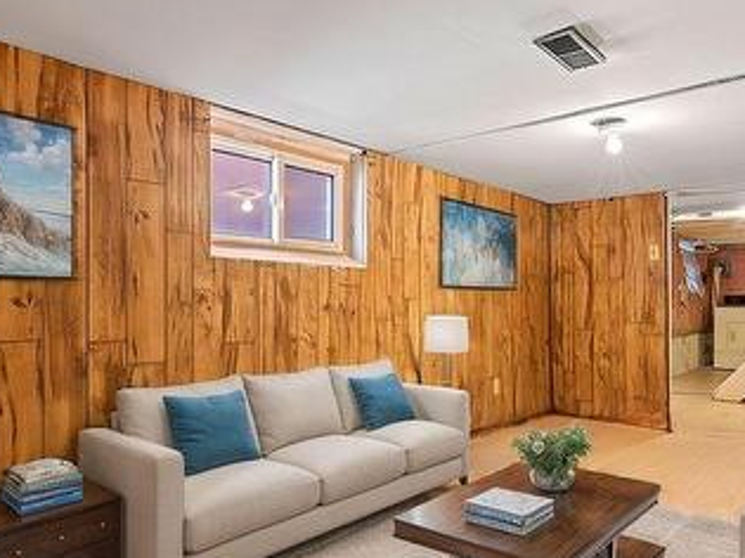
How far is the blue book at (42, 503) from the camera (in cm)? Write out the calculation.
Endpoints: (3, 503), (83, 498)
True size ≈ 32.8 cm
Size in the image = √((83 - 3)² + (503 - 498)²) = 80 px
Focal length ≈ 570 px
Depth = focal length · true size / size in the image = 570 · 32.8 / 80 = 233.7 cm
